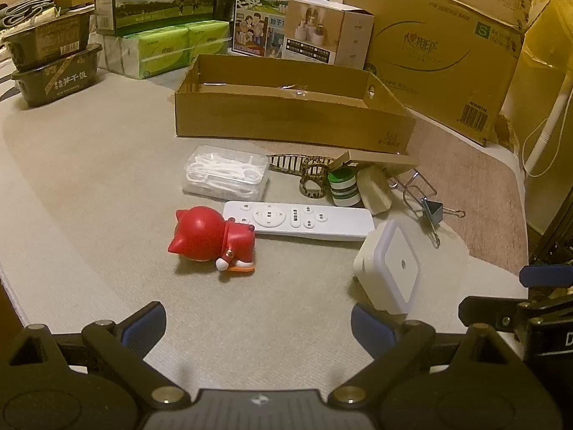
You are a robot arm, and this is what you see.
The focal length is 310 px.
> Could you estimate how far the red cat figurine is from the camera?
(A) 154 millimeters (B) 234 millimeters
B
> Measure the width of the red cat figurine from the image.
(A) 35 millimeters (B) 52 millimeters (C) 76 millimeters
A
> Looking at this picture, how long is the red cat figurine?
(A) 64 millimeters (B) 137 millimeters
A
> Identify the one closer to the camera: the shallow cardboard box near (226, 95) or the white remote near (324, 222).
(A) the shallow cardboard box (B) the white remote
B
